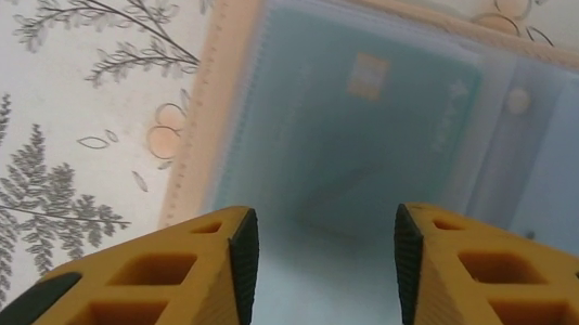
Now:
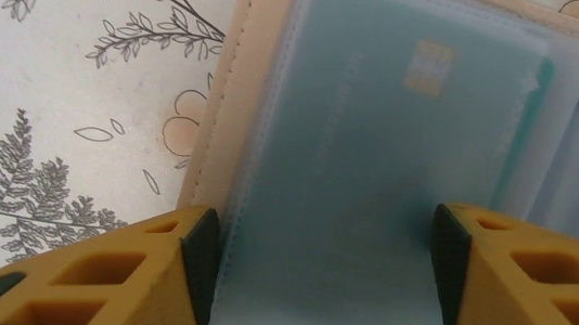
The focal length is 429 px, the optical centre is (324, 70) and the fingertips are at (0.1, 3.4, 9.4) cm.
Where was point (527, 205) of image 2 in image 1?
[464, 198]
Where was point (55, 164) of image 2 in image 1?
[63, 168]
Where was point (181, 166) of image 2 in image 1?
[163, 167]
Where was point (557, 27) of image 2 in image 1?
[480, 39]
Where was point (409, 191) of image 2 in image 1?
[358, 183]
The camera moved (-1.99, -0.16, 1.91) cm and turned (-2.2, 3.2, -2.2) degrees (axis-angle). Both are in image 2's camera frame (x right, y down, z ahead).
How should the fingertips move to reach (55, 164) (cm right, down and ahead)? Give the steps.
Same point in image 1: (63, 168)
Lens distortion: small
With the camera's turn undone = (63, 168) rotated by (2.2, -3.2, 2.2) degrees = (28, 143)
Parallax in x = 28 − 55 = -27 px
Pixels from centre = 28 − 324 = -296 px
Depth = (focal length × move right − pixels from centre × move ahead) / parallax = (429 × (-1.99) − (-296) × 1.91) / (-27) = (-853.71 − (-565.36)) / (-27) = -288.35 / (-27) = 10.7 cm
Right of the camera = (x − centre x) × depth / focal length = (55 − 324) × 10.7 / 429 = -6.7 cm
Down from the camera = (y − centre y) × depth / focal length = (164 − 70) × 10.7 / 429 = 2.3 cm
From the fingertips = (right, down, depth) − fingertips = (-6.7, 2.3, 10.7) − (0.1, 3.4, 9.4) = (-6.8, -1.1, 1.3) cm
Is that point where the fingertips would close? no
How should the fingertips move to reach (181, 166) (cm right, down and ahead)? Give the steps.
Same point in image 1: (163, 167)
Lens distortion: small
With the camera's turn undone = (163, 167) rotated by (2.2, -3.2, 2.2) degrees = (133, 145)
Parallax in x = 133 − 181 = -48 px
Pixels from centre = 133 − 324 = -191 px
Depth = (focal length × move right − pixels from centre × move ahead) / parallax = (429 × (-1.99) − (-191) × 1.91) / (-48) = (-853.71 − (-364.81)) / (-48) = -488.9 / (-48) = 10.2 cm
Right of the camera = (x − centre x) × depth / focal length = (181 − 324) × 10.2 / 429 = -3.4 cm
Down from the camera = (y − centre y) × depth / focal length = (166 − 70) × 10.2 / 429 = 2.3 cm
From the fingertips = (right, down, depth) − fingertips = (-3.4, 2.3, 10.2) − (0.1, 3.4, 9.4) = (-3.5, -1.1, 0.8) cm
Is that point where the fingertips would close? maybe
